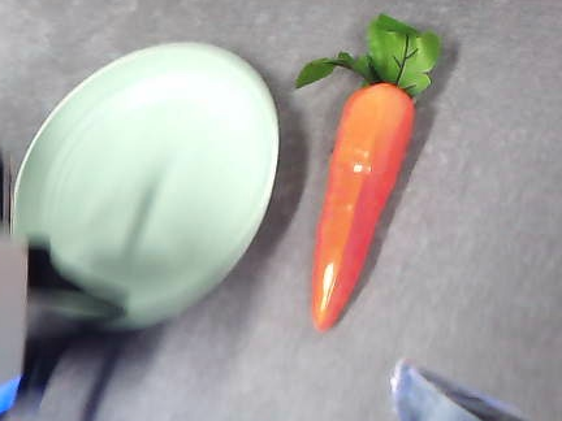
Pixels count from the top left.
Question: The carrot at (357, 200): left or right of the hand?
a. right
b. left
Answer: a. right

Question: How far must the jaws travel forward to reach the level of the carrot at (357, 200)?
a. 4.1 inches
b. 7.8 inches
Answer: b. 7.8 inches

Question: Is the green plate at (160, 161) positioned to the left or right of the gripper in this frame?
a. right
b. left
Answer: b. left

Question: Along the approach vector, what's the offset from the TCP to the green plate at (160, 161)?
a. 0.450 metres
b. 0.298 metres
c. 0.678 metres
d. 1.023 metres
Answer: b. 0.298 metres

